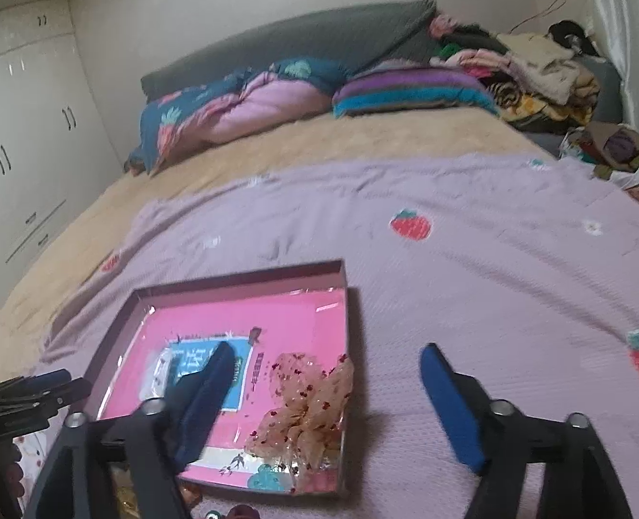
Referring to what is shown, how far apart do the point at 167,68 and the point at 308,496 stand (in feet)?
8.236

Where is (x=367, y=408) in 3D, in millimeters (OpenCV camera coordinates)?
(38, 117, 210)

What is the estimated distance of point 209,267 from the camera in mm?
413

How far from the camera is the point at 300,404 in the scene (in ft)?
0.625

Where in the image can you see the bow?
[306, 413]

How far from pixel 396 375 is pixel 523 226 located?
0.889 ft

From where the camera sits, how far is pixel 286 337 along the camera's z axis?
28.8 cm

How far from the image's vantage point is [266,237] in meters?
0.442

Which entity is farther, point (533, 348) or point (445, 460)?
point (533, 348)

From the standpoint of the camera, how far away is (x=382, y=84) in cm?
94.0

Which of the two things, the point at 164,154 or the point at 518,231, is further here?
the point at 164,154

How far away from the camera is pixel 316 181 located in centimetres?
56.0

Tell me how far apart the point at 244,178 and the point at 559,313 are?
2.150 feet

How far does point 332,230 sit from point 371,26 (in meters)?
1.782

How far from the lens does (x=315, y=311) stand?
307mm

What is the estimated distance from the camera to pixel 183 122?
1059 mm

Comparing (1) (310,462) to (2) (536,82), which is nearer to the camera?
(1) (310,462)

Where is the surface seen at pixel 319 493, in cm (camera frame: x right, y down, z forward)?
(-0.1, 14.1, 13.8)
